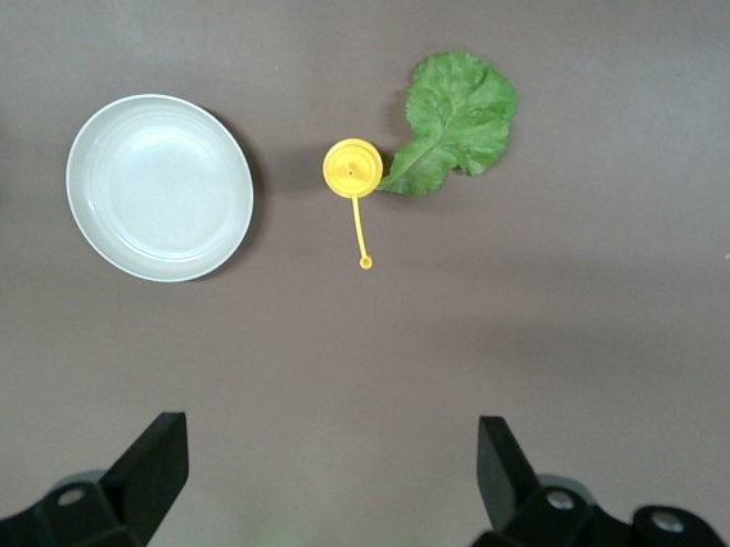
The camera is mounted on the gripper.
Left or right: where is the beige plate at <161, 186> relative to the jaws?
Left.
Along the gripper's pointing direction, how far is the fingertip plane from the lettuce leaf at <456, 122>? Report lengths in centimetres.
About 36.9 cm.
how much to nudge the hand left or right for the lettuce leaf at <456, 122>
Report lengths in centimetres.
10.5 cm right.
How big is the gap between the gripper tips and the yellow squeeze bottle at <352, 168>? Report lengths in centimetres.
About 25.1 cm.
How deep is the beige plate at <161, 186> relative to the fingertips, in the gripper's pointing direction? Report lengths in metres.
About 0.389 m.
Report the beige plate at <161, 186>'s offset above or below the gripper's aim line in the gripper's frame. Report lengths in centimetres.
8.0 cm up.
